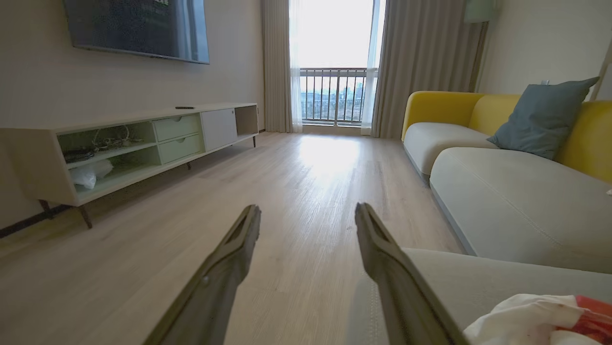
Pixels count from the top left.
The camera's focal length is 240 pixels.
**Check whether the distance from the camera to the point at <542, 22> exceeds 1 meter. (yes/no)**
Yes

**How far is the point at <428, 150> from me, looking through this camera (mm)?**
1600

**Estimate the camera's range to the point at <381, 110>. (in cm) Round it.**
330

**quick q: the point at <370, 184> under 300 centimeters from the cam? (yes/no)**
Yes

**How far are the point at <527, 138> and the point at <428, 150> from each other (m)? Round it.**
0.51

